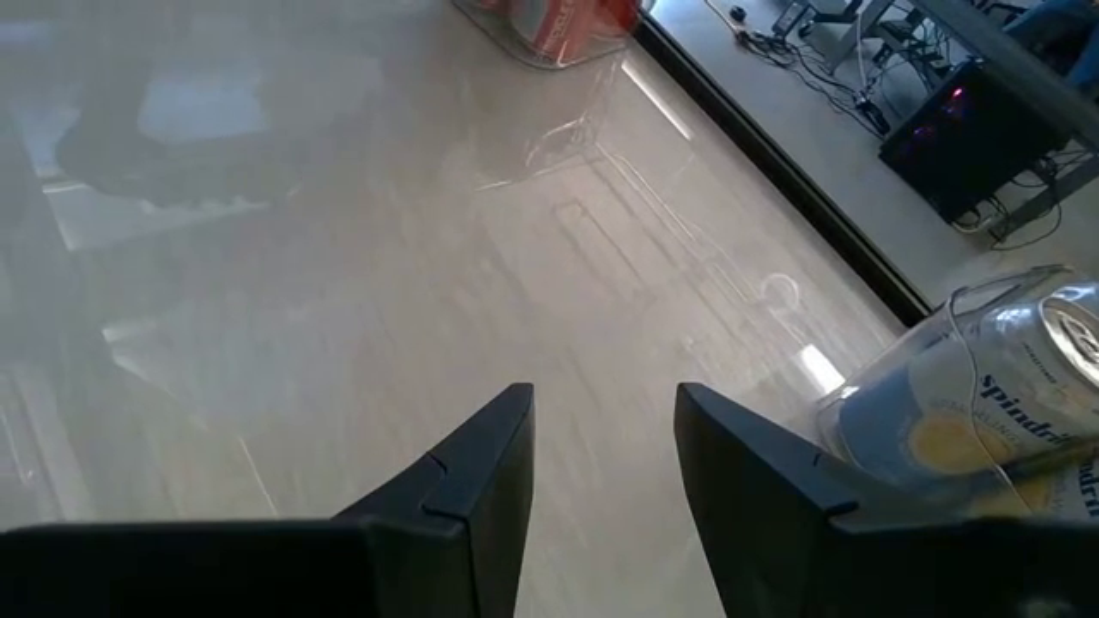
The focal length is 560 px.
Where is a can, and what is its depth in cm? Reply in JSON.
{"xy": [921, 440], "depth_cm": 28.5}
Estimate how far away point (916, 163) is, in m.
2.551
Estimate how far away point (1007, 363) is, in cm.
24.7
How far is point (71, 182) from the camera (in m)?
0.259
